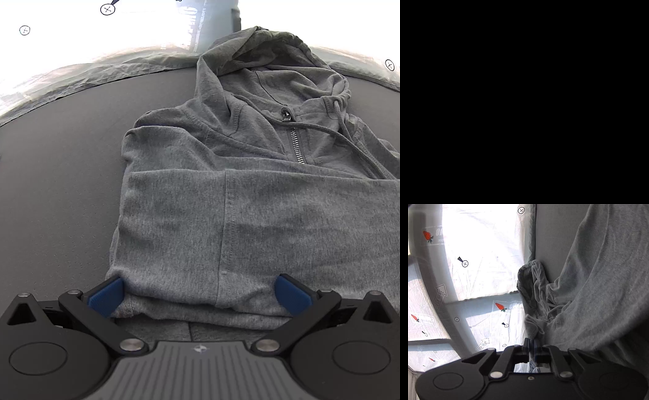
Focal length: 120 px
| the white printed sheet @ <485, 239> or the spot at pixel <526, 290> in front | white printed sheet @ <485, 239> |
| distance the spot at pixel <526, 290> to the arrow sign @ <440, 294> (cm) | 39.8 |
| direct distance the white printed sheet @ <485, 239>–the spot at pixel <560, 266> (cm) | 30.3 |
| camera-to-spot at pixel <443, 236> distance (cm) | 31.2 |
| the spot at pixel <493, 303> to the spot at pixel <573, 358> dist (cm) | 51.1 |
